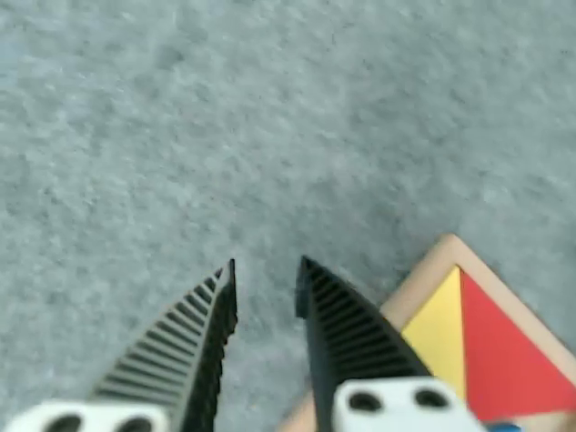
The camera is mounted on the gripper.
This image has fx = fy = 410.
(1) Camera-to-spot at pixel <37, 281> range? I need it in centimetres. Roughly is fine. Answer in a sentence.
Solution: That's 17 cm.
(2) Camera-to-spot at pixel <105, 384> range? I need it in centimetres. Roughly is fine. Answer in a sentence.
Solution: That's 8 cm.
(3) Camera-to-spot at pixel <271, 88> range? I need it in centimetres. Roughly is fine. Answer in a sentence.
Solution: That's 18 cm.
